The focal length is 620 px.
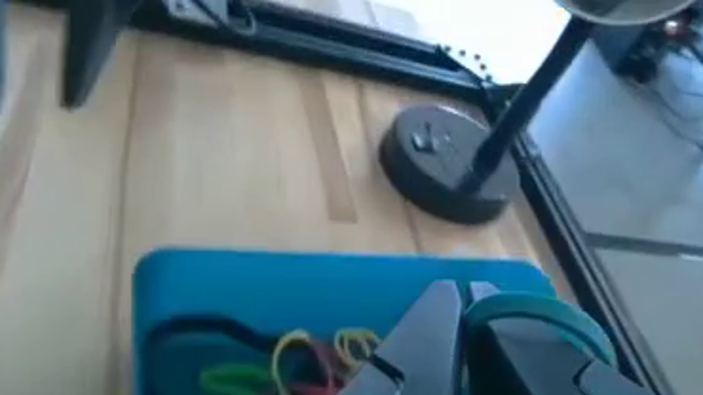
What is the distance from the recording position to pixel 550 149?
2489 millimetres

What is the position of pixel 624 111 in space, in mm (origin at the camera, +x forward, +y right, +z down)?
(3056, 1405, -446)

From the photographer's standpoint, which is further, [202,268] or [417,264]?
[417,264]

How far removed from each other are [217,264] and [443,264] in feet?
0.447

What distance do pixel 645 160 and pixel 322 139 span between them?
259.7 cm

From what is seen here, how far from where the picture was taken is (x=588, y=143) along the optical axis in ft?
8.691

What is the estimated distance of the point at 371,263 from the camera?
1.172 ft

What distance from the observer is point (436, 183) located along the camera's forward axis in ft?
1.648

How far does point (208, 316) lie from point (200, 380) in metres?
0.034

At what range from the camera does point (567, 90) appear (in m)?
2.970

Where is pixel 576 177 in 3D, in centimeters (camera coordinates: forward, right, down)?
(239.8, 90.3, -8.0)

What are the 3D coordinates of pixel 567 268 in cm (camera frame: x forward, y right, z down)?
(51.6, 18.6, 6.1)

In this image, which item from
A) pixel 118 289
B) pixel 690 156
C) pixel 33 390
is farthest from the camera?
pixel 690 156

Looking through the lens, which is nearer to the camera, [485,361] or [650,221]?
[485,361]

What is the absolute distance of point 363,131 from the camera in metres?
0.563

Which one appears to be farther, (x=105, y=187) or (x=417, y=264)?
(x=105, y=187)

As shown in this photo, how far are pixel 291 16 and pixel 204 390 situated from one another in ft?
1.337

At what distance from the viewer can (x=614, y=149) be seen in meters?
2.713

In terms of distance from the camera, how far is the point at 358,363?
0.376 meters

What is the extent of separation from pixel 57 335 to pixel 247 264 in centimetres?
10.4

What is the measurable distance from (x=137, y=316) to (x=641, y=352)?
1.183ft

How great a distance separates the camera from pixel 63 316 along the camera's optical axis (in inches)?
13.49

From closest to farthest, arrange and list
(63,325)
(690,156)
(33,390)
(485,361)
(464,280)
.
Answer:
(485,361) < (33,390) < (63,325) < (464,280) < (690,156)
